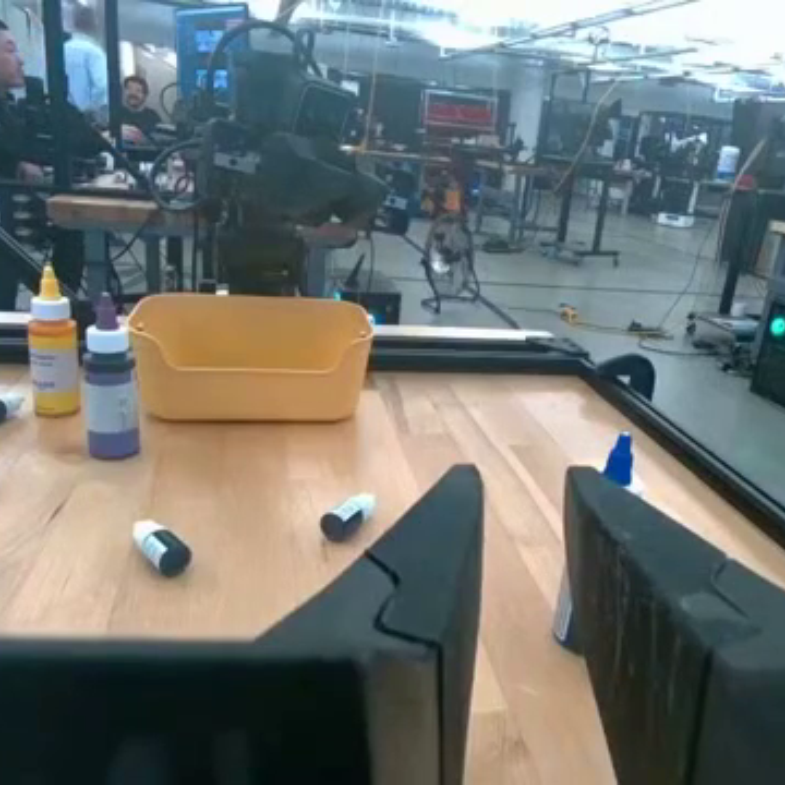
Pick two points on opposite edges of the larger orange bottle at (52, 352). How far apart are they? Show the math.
Actual span ≈ 12.0 cm
Endpoints: (48, 266), (56, 414)
Apparent span = √((56 - 48)² + (414 - 266)²) = 148 px
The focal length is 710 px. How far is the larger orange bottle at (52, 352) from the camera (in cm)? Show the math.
Distance from the camera = focal length × actual span / apparent span = 710 × 12.0 / 148 = 57.6 cm
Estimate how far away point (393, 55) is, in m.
4.459
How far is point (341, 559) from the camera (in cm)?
42.7
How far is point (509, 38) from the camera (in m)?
4.534
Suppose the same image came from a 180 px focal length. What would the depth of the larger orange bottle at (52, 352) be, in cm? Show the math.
Distance from the camera = focal length × actual span / apparent span = 180 × 12.0 / 148 = 14.6 cm
